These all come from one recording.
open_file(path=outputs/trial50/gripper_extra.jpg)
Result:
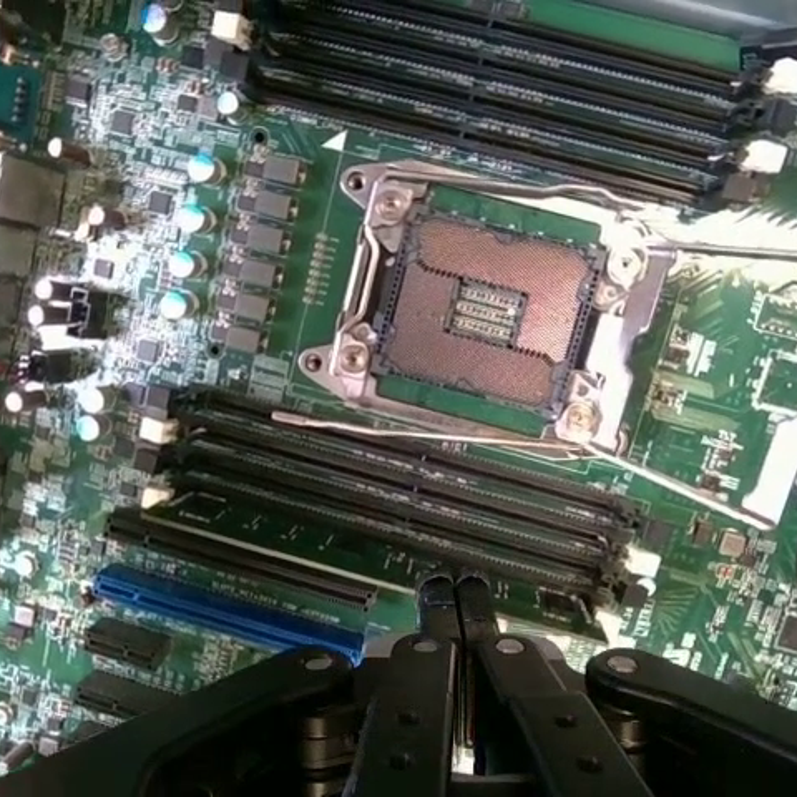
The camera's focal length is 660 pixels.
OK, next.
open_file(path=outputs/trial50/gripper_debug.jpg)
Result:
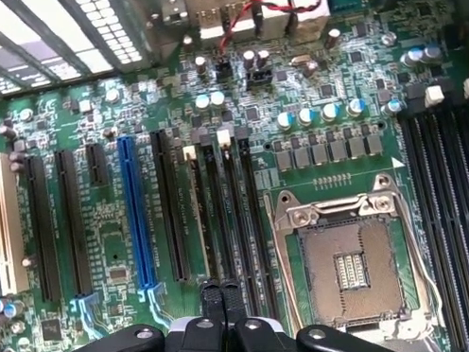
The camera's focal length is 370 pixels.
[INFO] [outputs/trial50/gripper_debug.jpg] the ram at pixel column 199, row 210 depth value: 220mm.
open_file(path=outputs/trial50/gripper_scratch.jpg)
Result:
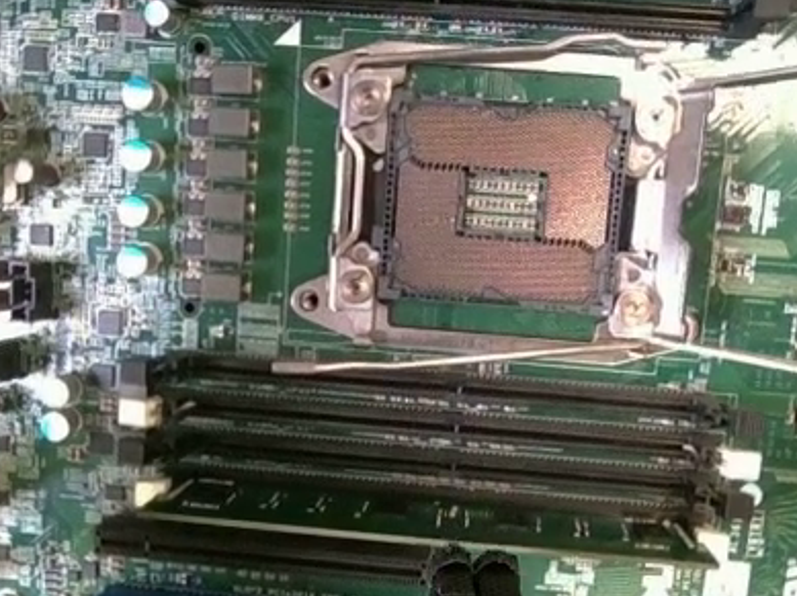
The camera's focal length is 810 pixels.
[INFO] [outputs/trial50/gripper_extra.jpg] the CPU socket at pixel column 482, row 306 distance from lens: 195mm.
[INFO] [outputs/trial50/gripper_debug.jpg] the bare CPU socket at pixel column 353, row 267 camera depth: 210mm.
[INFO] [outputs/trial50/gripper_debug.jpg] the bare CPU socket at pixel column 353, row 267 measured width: 49mm.
